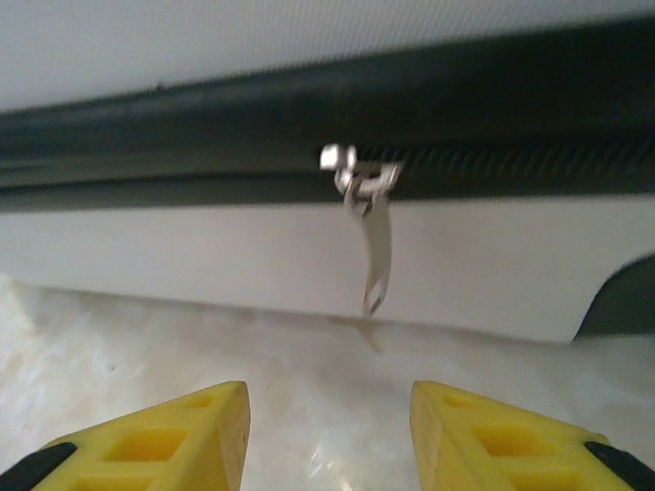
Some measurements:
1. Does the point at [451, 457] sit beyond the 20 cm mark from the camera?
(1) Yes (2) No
2
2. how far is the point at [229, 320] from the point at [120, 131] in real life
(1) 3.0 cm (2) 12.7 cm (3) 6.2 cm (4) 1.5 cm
2
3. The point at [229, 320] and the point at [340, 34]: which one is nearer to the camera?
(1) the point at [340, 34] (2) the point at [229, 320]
1
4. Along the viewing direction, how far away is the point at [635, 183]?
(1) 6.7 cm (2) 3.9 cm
1
